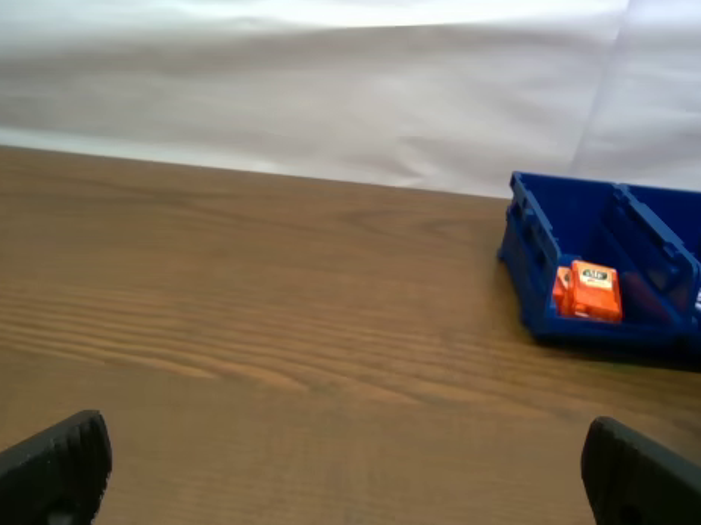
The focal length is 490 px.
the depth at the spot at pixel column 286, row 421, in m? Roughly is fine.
about 0.30 m

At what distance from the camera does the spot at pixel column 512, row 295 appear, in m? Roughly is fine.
about 0.44 m

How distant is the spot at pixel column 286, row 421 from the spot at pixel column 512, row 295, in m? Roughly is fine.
about 0.24 m

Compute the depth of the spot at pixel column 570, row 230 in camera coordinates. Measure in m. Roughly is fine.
about 0.48 m

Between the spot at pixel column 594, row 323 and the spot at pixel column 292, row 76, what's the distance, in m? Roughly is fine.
about 0.40 m

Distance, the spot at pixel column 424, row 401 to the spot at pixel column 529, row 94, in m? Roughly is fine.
about 0.37 m

